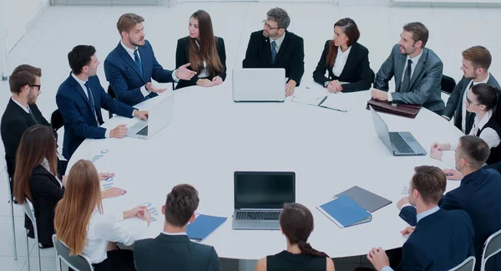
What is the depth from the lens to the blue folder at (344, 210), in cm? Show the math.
Opposite edges: (316, 207), (371, 218)
Physical span across the view ≈ 34.6 cm
Span in pixels = √((371 − 316)² + (218 − 207)²) = 56 px
Focal length ≈ 690 px
Distance = focal length × physical span ÷ span in pixels = 690 × 34.6 ÷ 56 = 426.3 cm
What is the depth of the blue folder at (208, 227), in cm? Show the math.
Opposite edges: (191, 239), (219, 216)
Physical span across the view ≈ 21.6 cm
Span in pixels = √((219 − 191)² + (239 − 216)²) = 36 px
Distance = focal length × physical span ÷ span in pixels = 690 × 21.6 ÷ 36 = 414.0 cm
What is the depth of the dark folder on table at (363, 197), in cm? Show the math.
Opposite edges: (335, 195), (392, 202)
Physical span across the view ≈ 36.9 cm
Span in pixels = √((392 − 335)² + (202 − 195)²) = 57 px
Distance = focal length × physical span ÷ span in pixels = 690 × 36.9 ÷ 57 = 446.7 cm
